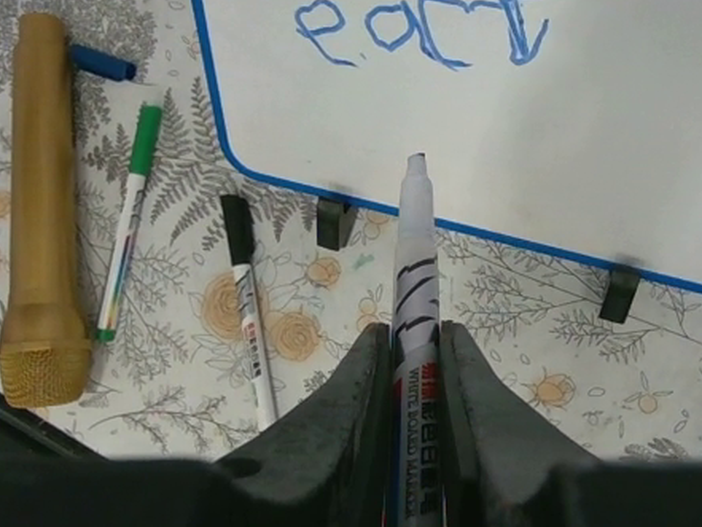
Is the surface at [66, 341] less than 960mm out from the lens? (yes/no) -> Yes
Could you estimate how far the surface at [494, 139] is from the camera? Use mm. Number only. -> 305
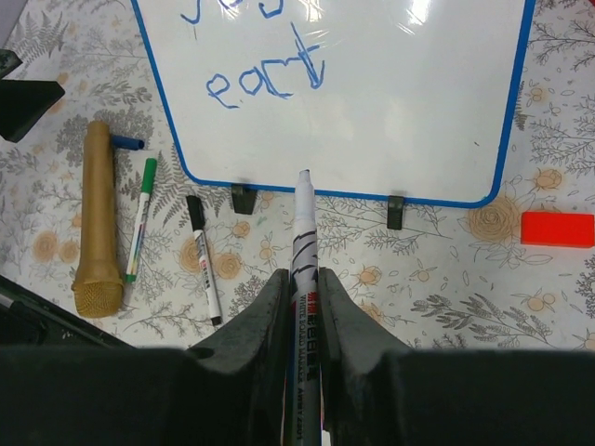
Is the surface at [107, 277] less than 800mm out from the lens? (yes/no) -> Yes
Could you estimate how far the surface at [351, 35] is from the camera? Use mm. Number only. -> 288
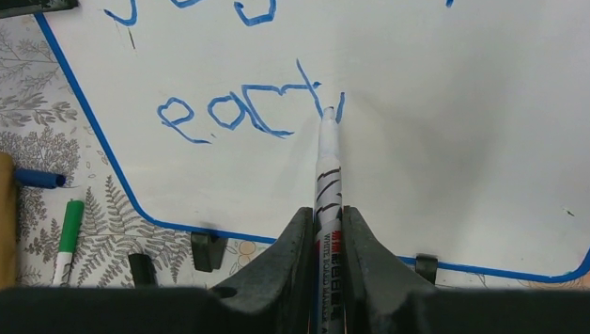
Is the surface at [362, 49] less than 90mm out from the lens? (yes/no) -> No
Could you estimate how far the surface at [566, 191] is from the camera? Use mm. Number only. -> 191
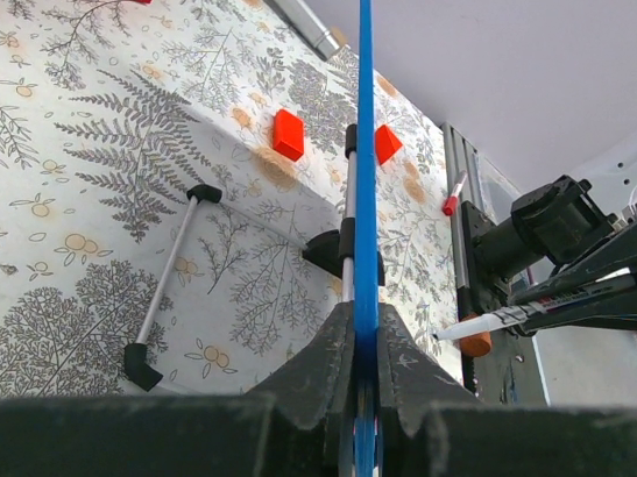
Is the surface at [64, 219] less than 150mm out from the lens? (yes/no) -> No
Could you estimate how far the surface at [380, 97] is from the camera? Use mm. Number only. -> 697
